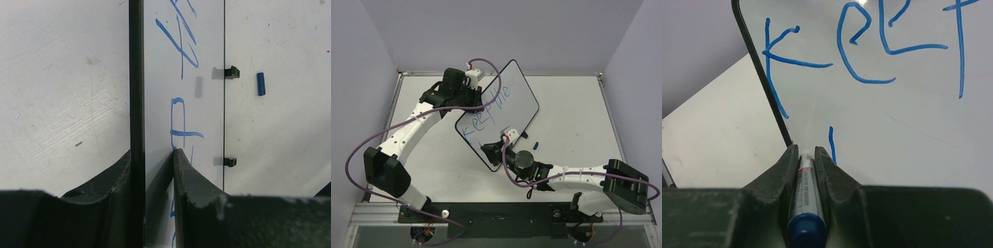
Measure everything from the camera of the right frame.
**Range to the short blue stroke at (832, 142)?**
Roughly 7.6 inches.

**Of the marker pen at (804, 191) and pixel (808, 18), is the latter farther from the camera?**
Yes.

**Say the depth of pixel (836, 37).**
Roughly 6.7 inches.

